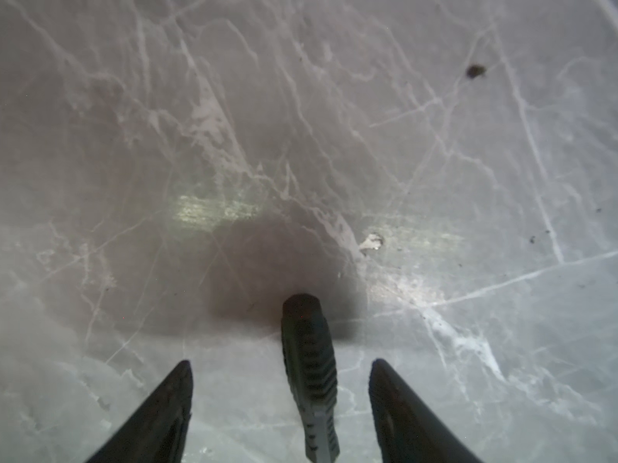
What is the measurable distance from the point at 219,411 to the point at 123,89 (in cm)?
13.1

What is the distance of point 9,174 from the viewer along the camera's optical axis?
0.278ft

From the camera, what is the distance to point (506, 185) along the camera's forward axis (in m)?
0.10

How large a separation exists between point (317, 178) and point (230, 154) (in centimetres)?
3.1

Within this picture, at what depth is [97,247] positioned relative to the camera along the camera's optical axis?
3.70 inches

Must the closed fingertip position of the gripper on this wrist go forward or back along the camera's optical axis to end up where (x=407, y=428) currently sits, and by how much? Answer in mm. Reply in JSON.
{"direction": "back", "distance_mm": 20}

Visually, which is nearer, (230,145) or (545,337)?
(230,145)

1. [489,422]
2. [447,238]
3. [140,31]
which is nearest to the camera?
[140,31]

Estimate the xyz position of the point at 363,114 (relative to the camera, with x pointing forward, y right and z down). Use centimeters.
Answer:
(8.7, 1.7, -3.6)

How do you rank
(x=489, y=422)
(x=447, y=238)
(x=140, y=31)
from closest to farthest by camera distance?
(x=140, y=31) → (x=447, y=238) → (x=489, y=422)

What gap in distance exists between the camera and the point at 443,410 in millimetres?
125

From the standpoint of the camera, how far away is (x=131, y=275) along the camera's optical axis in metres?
0.10

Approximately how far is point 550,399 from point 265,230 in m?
0.14

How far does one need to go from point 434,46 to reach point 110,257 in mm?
133

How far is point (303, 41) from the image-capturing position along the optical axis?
80 millimetres

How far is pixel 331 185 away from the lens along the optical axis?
0.304ft

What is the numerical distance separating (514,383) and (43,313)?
204 millimetres

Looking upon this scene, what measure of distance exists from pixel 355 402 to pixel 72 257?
13.4 cm

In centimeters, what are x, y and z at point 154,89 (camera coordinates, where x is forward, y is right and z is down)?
(8.0, -5.1, -4.4)

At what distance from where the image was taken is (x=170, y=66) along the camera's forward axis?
79 mm

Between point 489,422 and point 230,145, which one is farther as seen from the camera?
point 489,422

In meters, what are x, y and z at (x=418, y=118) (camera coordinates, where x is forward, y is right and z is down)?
(0.088, 0.035, -0.035)

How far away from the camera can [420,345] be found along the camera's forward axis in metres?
0.11

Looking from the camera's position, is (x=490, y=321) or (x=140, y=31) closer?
(x=140, y=31)

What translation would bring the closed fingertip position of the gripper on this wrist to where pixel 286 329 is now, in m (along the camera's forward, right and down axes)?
(0.001, 0.000, -0.015)

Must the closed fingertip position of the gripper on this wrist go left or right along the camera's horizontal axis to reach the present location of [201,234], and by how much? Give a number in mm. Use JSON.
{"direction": "left", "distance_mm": 33}

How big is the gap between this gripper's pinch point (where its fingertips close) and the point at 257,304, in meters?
0.03
